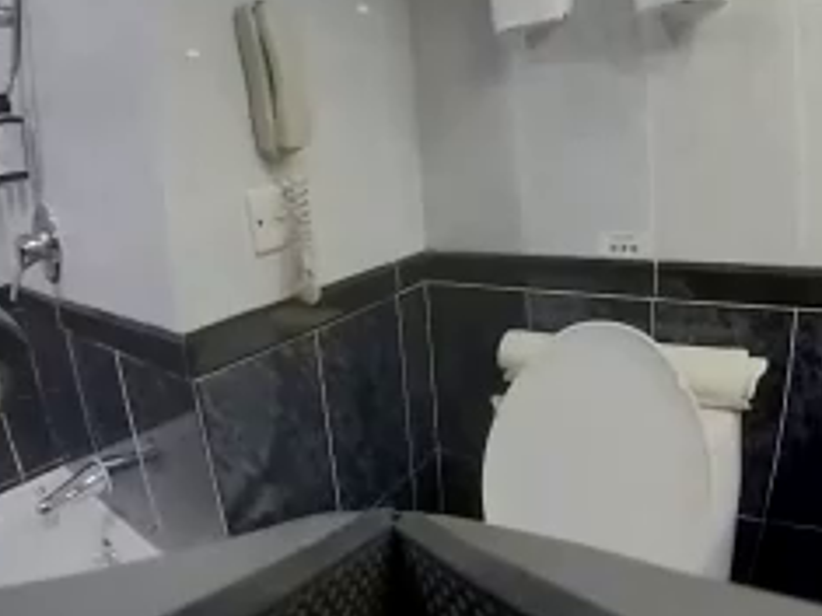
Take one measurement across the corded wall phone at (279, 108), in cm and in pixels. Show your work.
Real size ≈ 41.7 cm
Endpoints: (261, 3), (313, 299)
Size in pixels = sqrt((313 - 261)^2 + (299 - 3)^2) = 301 px
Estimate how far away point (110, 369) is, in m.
0.803
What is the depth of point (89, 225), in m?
0.750
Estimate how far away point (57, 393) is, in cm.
103.1
